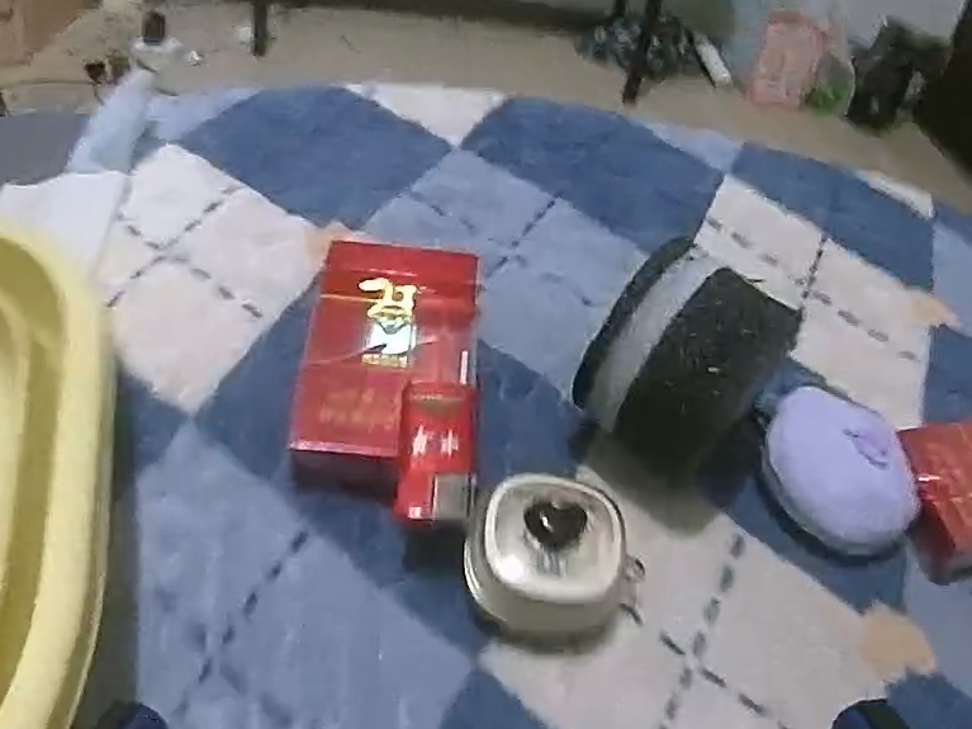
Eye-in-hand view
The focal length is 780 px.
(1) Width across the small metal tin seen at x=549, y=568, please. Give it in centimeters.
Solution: Roughly 4.7 centimeters.
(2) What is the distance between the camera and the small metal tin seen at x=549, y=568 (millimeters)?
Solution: Depth: 214 millimeters.
